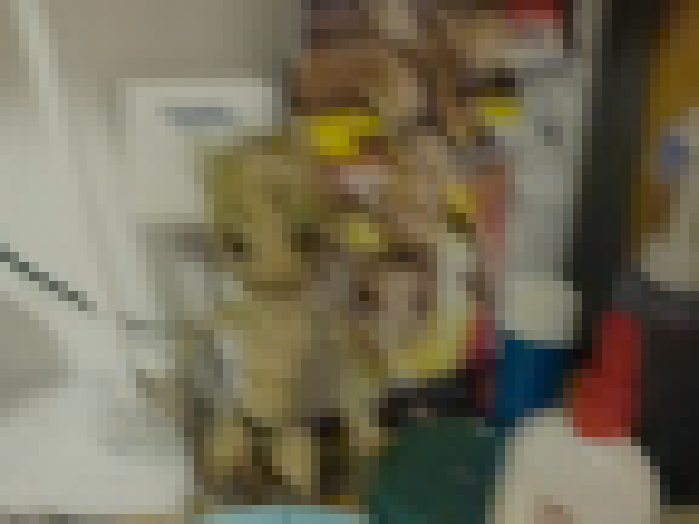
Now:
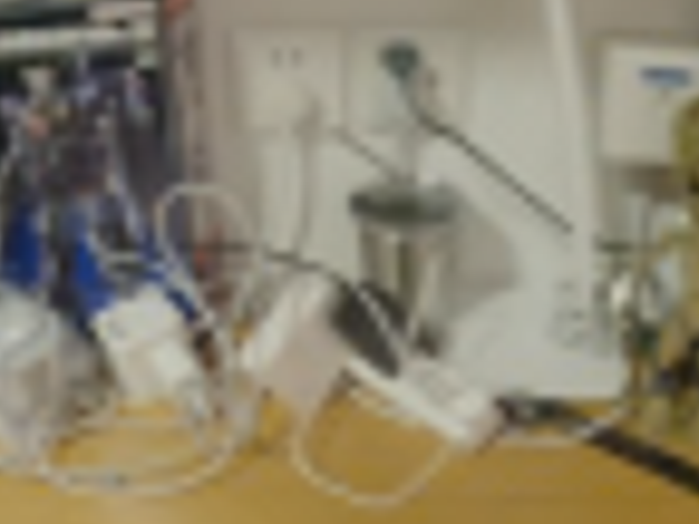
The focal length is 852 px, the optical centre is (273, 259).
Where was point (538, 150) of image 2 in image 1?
[68, 221]
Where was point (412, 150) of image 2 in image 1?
out of view
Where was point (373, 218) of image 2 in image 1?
out of view
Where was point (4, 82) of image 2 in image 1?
out of view
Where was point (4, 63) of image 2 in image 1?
out of view
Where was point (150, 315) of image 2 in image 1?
out of view
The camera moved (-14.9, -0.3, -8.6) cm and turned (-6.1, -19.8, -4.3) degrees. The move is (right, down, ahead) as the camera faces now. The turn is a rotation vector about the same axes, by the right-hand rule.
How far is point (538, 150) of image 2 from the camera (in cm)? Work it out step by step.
In image 1: (68, 221)
Lens distortion: too large to triangulate
Estimated depth: about 65.9 cm
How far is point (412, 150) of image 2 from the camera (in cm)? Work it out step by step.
In image 1: out of view, so can't triangulate
Estimated depth: about 67.5 cm
